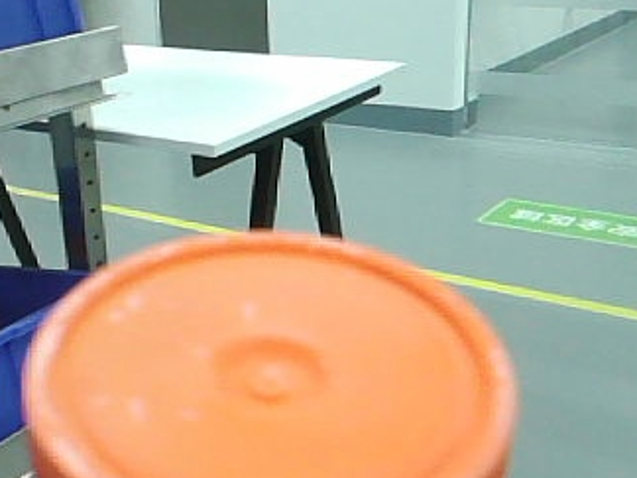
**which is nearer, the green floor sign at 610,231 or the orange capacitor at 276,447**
the orange capacitor

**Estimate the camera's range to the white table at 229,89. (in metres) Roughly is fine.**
1.87 m

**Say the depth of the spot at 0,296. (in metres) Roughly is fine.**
1.64 m

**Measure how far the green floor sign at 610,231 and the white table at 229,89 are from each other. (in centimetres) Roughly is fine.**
149 cm

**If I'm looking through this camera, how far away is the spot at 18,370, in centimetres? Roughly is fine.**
139 cm

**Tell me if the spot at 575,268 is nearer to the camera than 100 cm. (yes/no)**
no

